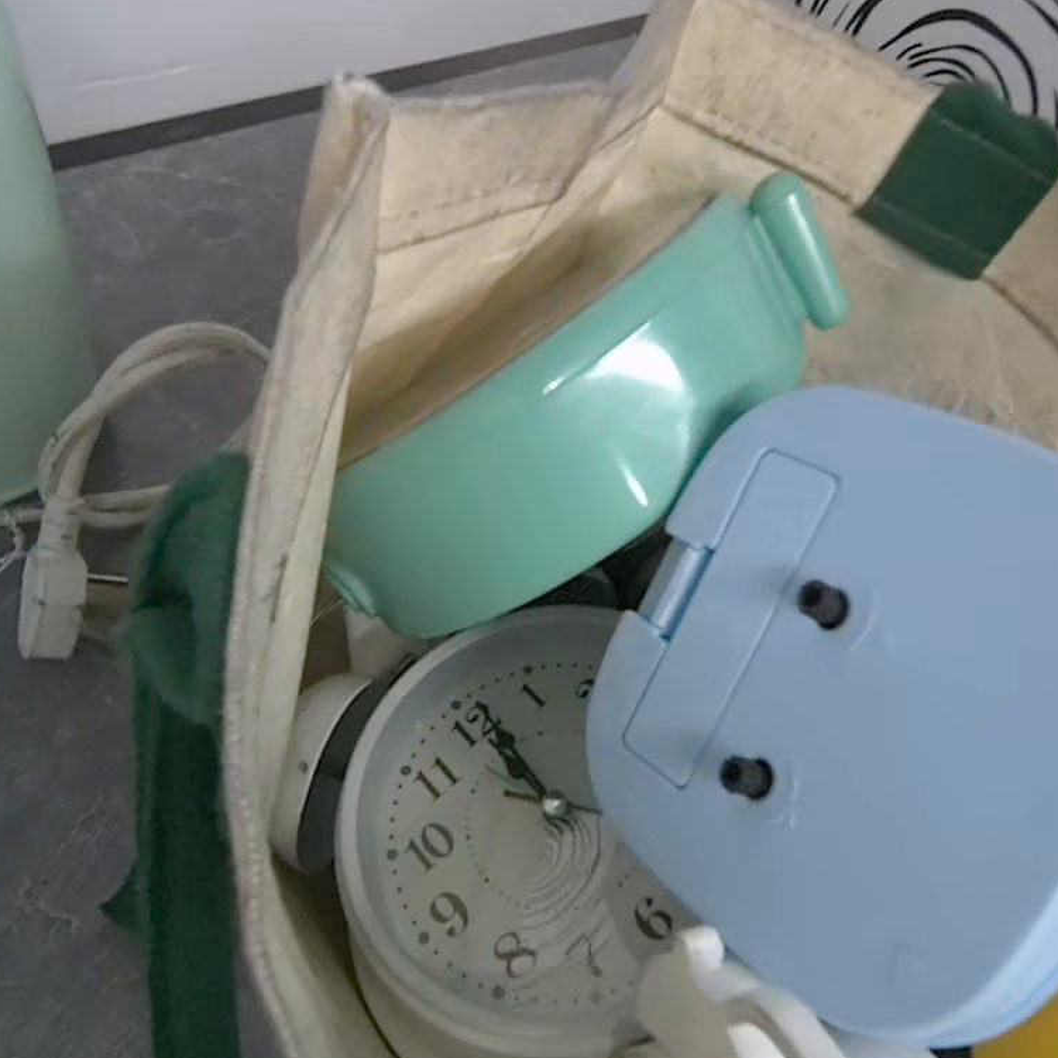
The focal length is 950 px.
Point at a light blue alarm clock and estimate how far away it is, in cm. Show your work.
Location: (902, 708)
Opposite edges: (768, 980), (1035, 446)
Span in the image = sqrt((1035 - 768)^2 + (980 - 446)^2) = 597 px
Actual span: about 8.6 cm
Distance = focal length * actual span / span in the image = 950 * 8.6 / 597 = 13.7 cm
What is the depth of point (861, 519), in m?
0.16
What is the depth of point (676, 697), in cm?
16.9
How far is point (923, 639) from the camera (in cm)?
14.5
